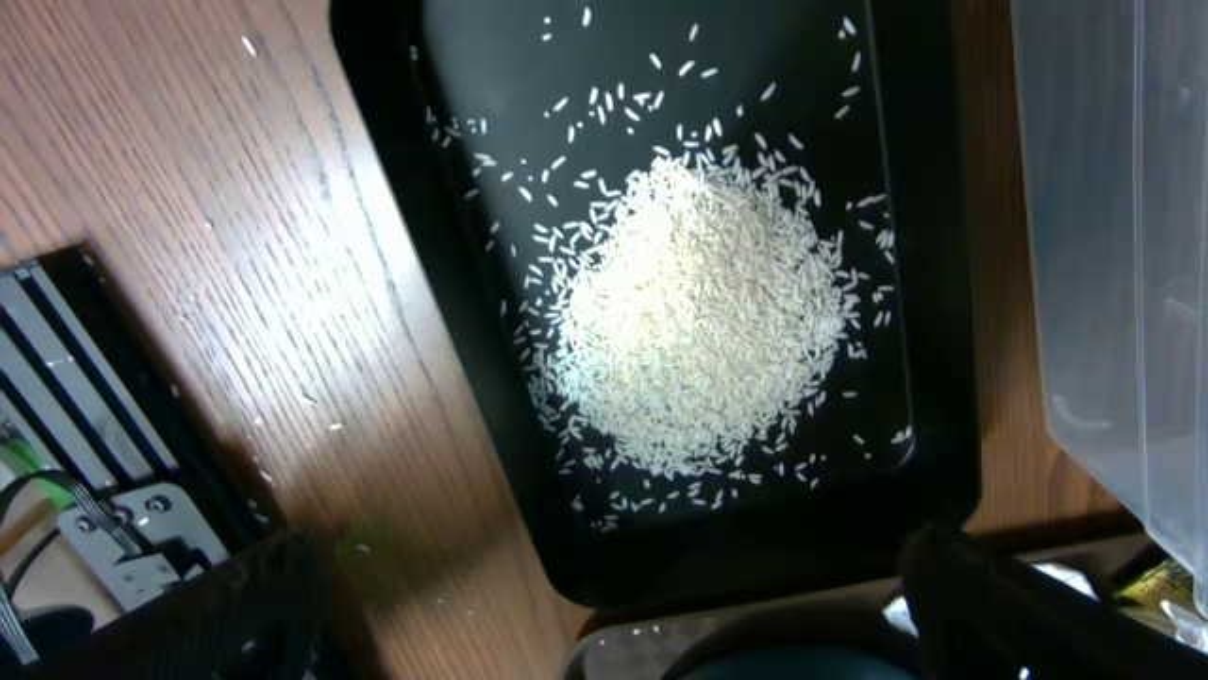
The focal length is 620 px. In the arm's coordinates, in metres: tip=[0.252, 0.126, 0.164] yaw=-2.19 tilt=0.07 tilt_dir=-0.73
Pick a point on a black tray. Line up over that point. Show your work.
Black tray: pixel (450, 57)
Where the gripper would land: (603, 266)
Error right in the picture ≈ -0.058 m
Error up in the picture ≈ 0.079 m
Picture right, in the arm's axes = (cos(yaw), sin(yaw)) = (cos(-2.19), sin(-2.19)) = (-0.580, -0.814)
Picture up, in the arm's axes = (-sin(yaw), cos(yaw)) = (0.814, -0.580)
Move = error right × picture right + error up × picture up = -0.058 × (-0.580, -0.814) + 0.079 × (0.814, -0.580) = (0.098, 0.001) m
Goal = tip + move = (0.252, 0.126) + (0.098, 0.001) = (0.350, 0.127) m
Length of the move = √(0.098² + 0.001²) = 0.098 m
Already lined up (within 0.02 m)? 0.098 ≥ 0.02, so no
